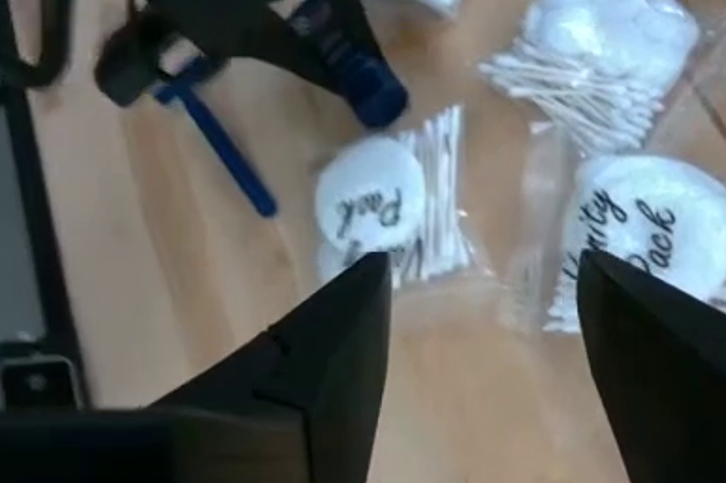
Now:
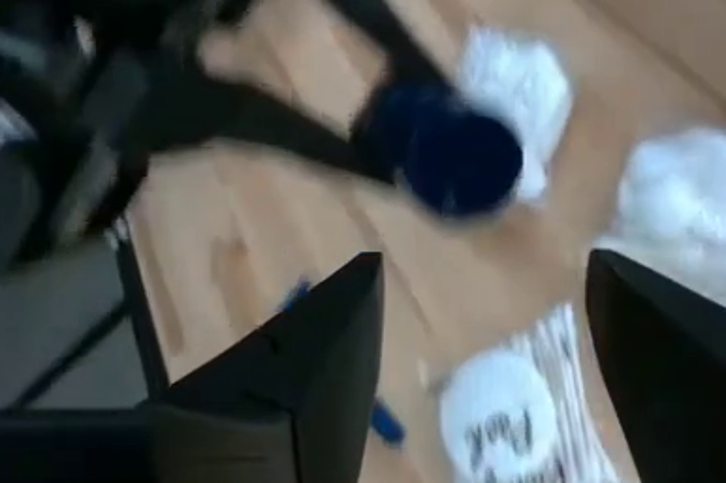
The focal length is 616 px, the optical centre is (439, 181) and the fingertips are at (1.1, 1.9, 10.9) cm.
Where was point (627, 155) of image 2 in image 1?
out of view
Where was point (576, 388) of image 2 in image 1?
[449, 178]
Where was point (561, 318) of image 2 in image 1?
[448, 117]
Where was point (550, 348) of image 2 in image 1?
[432, 142]
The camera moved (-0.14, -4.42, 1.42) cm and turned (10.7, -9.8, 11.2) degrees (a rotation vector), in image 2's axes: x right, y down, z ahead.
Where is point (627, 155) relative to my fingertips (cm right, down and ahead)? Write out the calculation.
Match in image 1: out of view, so can't triangulate
Depth ≈ 31.5 cm
Right of the camera = (x - centre x) × depth / focal length = (627 - 439) × 31.5 / 616 = 9.6 cm
Down from the camera = (y - centre y) × depth / focal length = (155 - 181) × 31.5 / 616 = -1.3 cm
From the fingertips = (right, down, depth) - fingertips = (9.6, -1.3, 31.5) - (1.1, 1.9, 10.9) = (8.5, -3.2, 20.6) cm
Between the fingers? no
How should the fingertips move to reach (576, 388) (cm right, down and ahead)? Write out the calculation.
Match in image 1: (449, 178)
Lens distortion: small
Without the rotation = (449, 178) rotated by (-10.7, 9.8, -11.2) degrees = (567, 282)
Parallax in y = 282 - 388 = -106 px
Pixels from centre = 282 - 181 = 101 px
Depth = (focal length × move down - pixels from centre × move ahead) / parallax = (616 × (-4.42) - 101 × 1.42) / (-106) = (-2722.72 - 143.42) / (-106) = -2866.14 / (-106) = 27.0 cm
Right of the camera = (x - centre x) × depth / focal length = (576 - 439) × 27.0 / 616 = 6.0 cm
Down from the camera = (y - centre y) × depth / focal length = (388 - 181) × 27.0 / 616 = 9.1 cm
From the fingertips = (right, down, depth) - fingertips = (6.0, 9.1, 27.0) - (1.1, 1.9, 10.9) = (4.9, 7.2, 16.1) cm
Between the fingers? no
